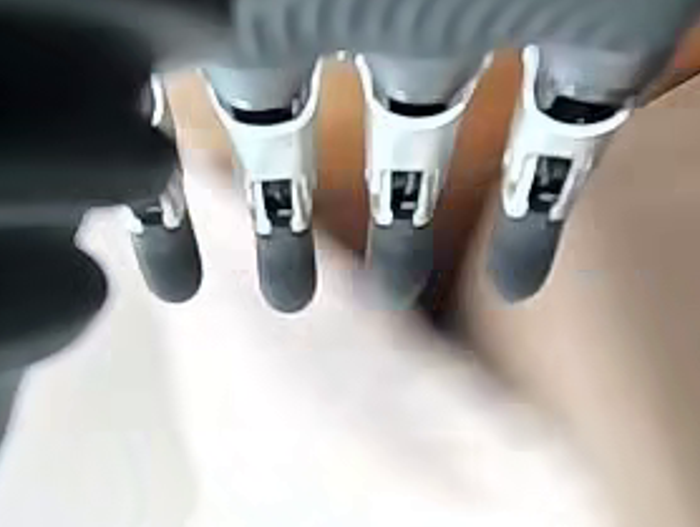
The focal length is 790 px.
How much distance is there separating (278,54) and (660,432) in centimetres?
35.5

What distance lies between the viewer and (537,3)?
0.309 ft

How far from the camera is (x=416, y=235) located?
18.7 centimetres

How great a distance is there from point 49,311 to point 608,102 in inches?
3.67

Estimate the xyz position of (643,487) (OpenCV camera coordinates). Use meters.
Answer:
(0.143, 0.109, 0.388)

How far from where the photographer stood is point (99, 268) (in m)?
0.075

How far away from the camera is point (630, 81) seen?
0.386ft

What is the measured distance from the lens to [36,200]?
62 millimetres

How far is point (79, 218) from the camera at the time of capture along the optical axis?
0.231ft

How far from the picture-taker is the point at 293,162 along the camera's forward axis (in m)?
0.159

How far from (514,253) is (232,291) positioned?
39.1 centimetres

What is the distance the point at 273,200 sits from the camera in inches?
6.46

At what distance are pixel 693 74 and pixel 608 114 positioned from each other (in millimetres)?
422

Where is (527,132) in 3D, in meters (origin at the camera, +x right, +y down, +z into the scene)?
(0.031, -0.022, 0.150)

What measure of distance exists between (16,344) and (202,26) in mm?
31

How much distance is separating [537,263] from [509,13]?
0.288 ft

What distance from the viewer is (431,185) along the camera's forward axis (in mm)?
180

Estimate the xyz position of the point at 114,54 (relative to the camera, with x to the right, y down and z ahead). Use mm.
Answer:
(-19, -16, 66)
